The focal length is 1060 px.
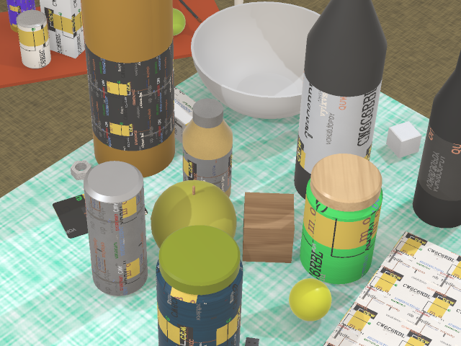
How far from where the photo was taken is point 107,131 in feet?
3.586

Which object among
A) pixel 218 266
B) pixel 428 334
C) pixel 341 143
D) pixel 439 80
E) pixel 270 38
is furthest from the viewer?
pixel 439 80

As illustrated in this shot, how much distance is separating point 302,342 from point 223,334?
123 millimetres

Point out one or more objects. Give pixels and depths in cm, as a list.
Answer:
- bowl [255, 57]: 126.7 cm
- cube [268, 227]: 101.8 cm

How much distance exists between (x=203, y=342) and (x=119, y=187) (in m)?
0.156

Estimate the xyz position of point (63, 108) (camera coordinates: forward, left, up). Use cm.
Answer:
(234.3, 36.9, 14.2)

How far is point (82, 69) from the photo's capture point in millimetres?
2430

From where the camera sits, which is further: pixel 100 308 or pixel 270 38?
pixel 270 38

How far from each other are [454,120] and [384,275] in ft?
0.527

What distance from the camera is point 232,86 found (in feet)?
4.063

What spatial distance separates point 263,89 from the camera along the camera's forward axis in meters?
1.237

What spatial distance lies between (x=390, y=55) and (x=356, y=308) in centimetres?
160.6

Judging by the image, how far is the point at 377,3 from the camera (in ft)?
8.740

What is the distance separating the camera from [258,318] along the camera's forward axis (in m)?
0.999

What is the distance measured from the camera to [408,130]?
115.9 cm

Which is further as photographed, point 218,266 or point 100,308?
point 100,308

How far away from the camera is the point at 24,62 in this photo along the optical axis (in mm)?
2420

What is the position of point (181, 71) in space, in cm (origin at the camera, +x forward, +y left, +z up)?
(244.6, 11.2, 23.3)
